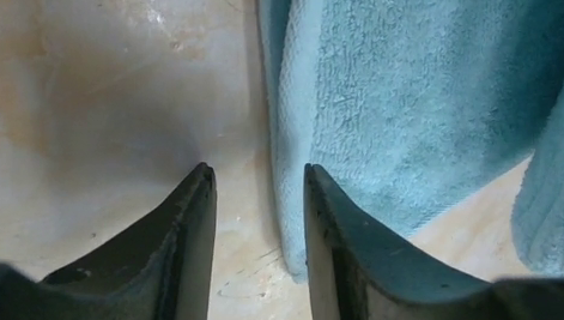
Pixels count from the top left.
(1) Measure the surface at (132, 167) to the surface at (460, 253), straight line. I need it in millimeters. Number only.
Solution: 203
(2) Could you check which is nearer to the camera, the surface at (132, 167) or the surface at (460, 253)?
Solution: surface at (132, 167)
(3) Along the viewing direction, how far away is the surface at (332, 114), in millimeters? Number only.
Solution: 162
(4) The surface at (101, 290) and the surface at (319, 213): which of them is farther from the lens?
Solution: surface at (319, 213)
(5) what depth is the surface at (455, 104) at
I need it in millimeters. Number only.
Solution: 190
(6) Depth of the surface at (53, 103) from the viewer, in millimeters? Number only.
Solution: 114
